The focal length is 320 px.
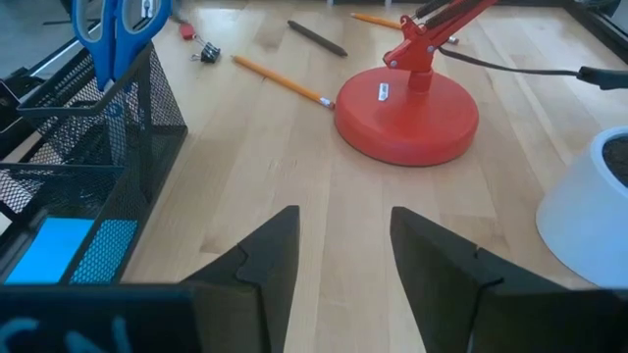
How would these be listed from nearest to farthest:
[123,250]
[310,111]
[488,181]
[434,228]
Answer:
[434,228]
[123,250]
[488,181]
[310,111]

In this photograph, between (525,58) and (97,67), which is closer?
(97,67)

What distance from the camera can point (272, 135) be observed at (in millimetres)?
334

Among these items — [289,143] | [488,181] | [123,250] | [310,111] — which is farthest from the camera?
[310,111]

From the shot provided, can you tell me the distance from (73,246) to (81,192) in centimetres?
4.3

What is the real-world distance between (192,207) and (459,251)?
0.24 metres

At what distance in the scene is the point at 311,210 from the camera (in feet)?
0.88

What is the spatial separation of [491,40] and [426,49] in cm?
25.2

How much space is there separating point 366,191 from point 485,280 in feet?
0.72

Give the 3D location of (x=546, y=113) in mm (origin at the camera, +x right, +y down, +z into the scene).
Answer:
(257, -72, 356)

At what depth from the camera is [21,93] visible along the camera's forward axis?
34.9cm

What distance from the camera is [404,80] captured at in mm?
356

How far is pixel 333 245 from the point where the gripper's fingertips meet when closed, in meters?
0.14

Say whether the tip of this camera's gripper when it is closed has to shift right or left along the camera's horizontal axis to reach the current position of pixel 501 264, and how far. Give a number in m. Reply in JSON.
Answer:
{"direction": "right", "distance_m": 0.029}

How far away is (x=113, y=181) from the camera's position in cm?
24.1

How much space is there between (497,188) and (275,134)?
215 mm

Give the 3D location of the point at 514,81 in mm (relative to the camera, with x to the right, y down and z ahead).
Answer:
(251, -121, 402)

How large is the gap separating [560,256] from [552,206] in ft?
0.12

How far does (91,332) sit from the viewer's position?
37mm

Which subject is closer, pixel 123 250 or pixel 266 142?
pixel 123 250

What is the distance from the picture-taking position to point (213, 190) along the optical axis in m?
0.28

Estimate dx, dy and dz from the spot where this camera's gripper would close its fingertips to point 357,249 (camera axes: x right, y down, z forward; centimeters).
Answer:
(2.1, 3.5, 13.2)

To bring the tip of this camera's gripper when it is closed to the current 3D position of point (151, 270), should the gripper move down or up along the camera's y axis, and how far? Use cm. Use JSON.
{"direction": "down", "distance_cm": 4.8}

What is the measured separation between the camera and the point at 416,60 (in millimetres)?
315

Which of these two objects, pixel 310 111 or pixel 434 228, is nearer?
pixel 434 228

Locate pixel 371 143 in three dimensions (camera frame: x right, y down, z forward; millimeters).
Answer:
(52, -32, 301)

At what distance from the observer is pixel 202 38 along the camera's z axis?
0.50m
